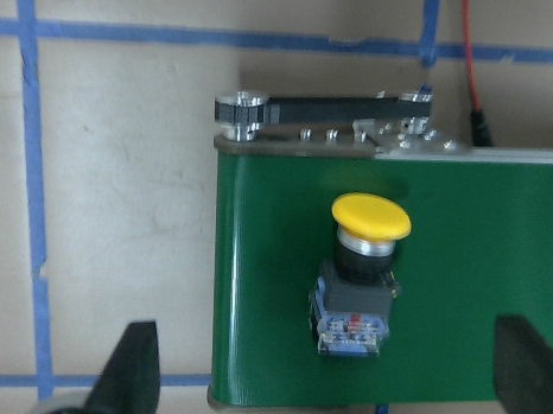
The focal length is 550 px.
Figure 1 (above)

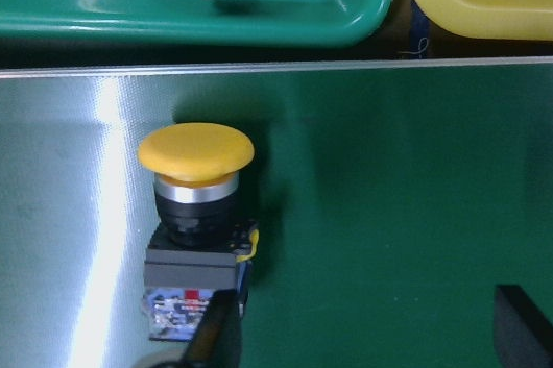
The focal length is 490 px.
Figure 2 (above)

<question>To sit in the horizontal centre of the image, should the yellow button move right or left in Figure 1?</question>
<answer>left</answer>
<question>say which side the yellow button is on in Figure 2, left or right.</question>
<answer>left</answer>
